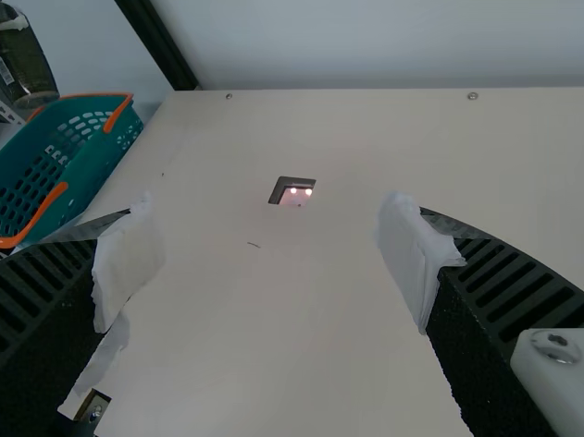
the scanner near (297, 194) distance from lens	52.9 centimeters.
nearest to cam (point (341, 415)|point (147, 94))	Point (341, 415).
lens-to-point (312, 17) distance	58.5 centimeters.
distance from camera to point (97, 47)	83.7 centimeters.
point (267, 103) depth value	66.6 centimeters.
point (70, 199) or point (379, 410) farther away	Point (70, 199).
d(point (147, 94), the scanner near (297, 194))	60.9 centimeters.
